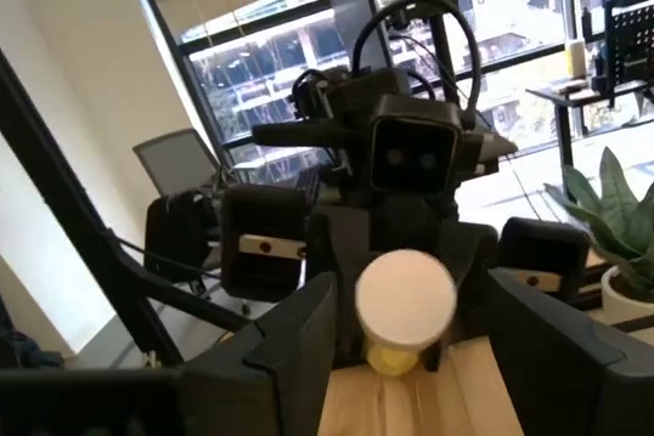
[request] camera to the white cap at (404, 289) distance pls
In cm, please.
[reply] 10.8
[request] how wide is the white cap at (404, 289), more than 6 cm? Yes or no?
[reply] No.
